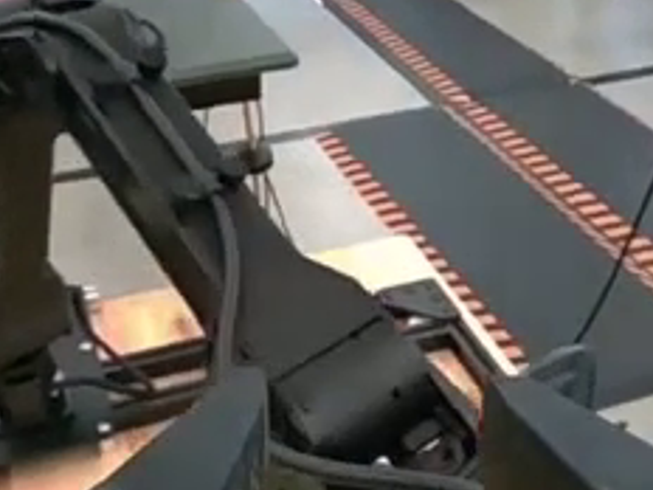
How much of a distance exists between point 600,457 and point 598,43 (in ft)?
12.692

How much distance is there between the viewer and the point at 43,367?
70.7 centimetres

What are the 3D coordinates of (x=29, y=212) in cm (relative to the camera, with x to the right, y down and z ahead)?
(-18.2, -2.0, 55.5)

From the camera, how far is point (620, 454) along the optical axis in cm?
8.2

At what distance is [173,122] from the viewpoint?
40.3cm

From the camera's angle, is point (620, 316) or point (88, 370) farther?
point (620, 316)

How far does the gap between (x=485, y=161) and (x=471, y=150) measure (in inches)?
3.64

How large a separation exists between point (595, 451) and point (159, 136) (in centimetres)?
33.7

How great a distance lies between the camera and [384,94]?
10.918ft

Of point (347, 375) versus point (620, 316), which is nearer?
point (347, 375)

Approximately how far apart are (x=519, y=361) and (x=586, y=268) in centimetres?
42.8

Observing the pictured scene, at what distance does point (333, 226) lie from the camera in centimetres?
257.4

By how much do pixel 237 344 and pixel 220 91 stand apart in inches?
29.33

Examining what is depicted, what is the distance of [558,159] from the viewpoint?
2884 millimetres

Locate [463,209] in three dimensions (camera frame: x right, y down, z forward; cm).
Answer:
(39.0, -10.1, 264.8)

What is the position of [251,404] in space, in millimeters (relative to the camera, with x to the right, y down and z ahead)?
(-8, 16, 92)

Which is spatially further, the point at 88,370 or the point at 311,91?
the point at 311,91

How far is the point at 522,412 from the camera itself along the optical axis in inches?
3.66

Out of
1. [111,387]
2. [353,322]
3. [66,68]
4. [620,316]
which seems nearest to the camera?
[353,322]

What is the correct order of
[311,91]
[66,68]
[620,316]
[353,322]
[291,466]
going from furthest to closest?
[311,91], [620,316], [66,68], [353,322], [291,466]

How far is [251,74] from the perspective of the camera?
3.473 feet

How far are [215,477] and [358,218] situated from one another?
2.545 m

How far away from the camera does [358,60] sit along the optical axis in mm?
3588
